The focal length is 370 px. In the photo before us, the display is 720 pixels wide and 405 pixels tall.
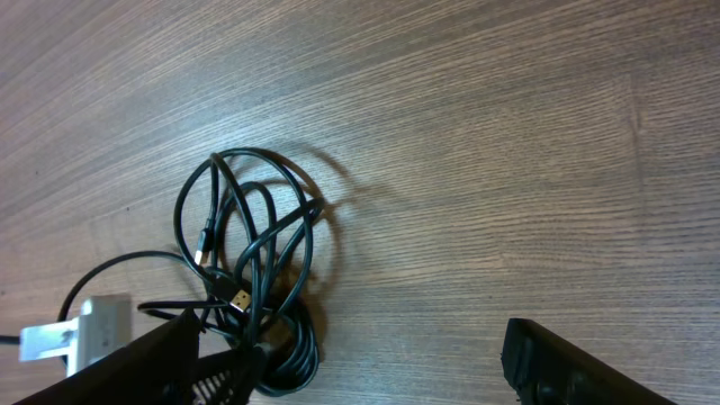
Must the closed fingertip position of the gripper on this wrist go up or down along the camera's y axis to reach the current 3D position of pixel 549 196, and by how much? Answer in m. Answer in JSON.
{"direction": "up", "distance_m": 0.038}

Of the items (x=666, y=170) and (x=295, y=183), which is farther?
(x=295, y=183)

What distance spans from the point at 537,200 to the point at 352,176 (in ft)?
0.393

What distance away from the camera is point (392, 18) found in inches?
9.21

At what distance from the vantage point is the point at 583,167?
0.203 m

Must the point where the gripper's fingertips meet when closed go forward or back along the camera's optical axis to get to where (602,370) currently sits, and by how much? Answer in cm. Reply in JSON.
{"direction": "back", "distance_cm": 2.9}

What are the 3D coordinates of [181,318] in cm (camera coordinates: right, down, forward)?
(-4.2, 2.8, 8.7)

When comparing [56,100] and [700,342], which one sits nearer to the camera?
[700,342]

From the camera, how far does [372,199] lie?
0.256m

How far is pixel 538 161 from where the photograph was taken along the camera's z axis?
0.212m

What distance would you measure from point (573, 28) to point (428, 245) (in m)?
0.150

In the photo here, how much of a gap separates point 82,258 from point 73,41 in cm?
22.9

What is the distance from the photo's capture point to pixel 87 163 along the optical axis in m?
0.379

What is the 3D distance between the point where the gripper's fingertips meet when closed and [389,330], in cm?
18.1

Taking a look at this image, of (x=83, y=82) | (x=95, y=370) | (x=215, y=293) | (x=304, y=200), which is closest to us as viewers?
(x=95, y=370)

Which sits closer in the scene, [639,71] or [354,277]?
[639,71]

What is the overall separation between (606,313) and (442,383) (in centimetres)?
11.4

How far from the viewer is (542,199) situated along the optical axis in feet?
0.700

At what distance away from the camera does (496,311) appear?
0.763ft

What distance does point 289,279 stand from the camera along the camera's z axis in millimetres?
293

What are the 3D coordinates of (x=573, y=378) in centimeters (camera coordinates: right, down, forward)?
(4.1, 3.3, 6.8)

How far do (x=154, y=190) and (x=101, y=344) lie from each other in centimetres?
16.5

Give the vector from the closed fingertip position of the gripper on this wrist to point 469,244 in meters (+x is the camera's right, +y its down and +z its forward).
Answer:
(0.073, -0.007, 0.139)

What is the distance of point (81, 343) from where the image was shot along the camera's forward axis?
8.15 inches

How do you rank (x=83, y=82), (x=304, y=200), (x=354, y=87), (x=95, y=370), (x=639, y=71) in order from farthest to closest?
(x=83, y=82) > (x=304, y=200) > (x=354, y=87) > (x=639, y=71) > (x=95, y=370)

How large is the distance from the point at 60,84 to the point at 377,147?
1.188 feet

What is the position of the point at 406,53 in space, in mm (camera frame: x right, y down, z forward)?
(32, -95, 233)
